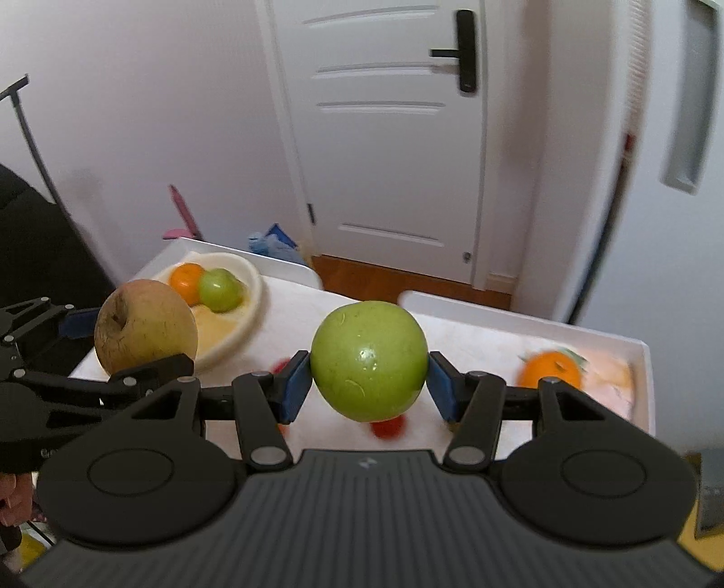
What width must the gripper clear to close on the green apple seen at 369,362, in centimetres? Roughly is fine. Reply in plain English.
To fit around the green apple seen at 369,362, the fingers should spread 5 cm.

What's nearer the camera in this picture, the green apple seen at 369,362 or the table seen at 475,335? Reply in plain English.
Looking at the green apple seen at 369,362 and the table seen at 475,335, what sits nearer the lens is the green apple.

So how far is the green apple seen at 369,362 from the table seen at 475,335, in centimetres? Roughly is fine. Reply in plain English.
Straight-line distance, the green apple seen at 369,362 to the table seen at 475,335: 24 cm.

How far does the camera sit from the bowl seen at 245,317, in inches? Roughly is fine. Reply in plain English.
Looking through the camera, the bowl seen at 245,317 is about 14 in away.

